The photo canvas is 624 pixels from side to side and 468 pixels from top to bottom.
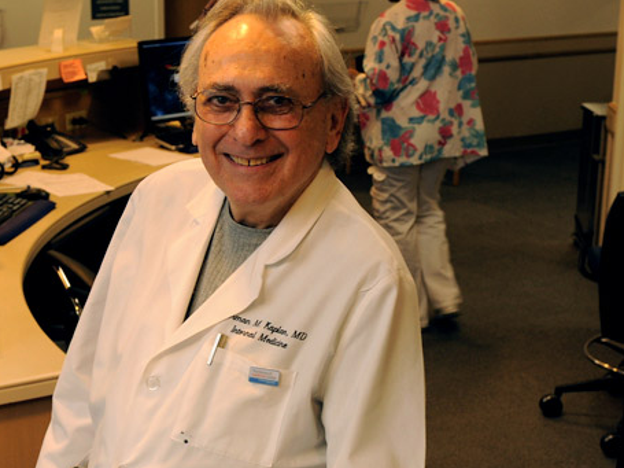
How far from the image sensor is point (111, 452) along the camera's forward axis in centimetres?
163

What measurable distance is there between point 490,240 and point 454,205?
776mm

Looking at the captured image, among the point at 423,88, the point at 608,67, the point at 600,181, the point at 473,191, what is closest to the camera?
the point at 423,88

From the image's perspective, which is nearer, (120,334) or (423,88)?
(120,334)

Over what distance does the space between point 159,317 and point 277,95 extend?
339 mm

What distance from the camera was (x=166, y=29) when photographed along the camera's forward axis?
756 centimetres

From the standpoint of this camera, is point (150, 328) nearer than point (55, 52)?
Yes

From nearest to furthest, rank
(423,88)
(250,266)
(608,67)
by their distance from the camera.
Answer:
(250,266) → (423,88) → (608,67)

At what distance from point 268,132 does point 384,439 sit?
1.35ft

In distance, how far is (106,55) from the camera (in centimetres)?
501

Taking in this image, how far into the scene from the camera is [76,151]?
465 centimetres

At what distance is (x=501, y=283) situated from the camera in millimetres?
5675

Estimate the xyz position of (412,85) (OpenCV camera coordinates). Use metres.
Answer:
(0.39, -0.58, 4.80)

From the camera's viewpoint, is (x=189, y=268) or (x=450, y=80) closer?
(x=189, y=268)

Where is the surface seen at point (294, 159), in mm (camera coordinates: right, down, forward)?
(-23, -95, 1557)

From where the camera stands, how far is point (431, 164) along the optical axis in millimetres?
4947

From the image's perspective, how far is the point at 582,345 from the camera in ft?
15.9

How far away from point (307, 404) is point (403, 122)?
133 inches

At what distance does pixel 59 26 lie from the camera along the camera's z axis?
195 inches

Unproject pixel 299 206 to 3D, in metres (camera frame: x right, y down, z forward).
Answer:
(-0.02, -0.04, 1.57)

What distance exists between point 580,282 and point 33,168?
8.73 feet

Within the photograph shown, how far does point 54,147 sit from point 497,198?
3.50 m

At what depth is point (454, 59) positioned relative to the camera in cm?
482
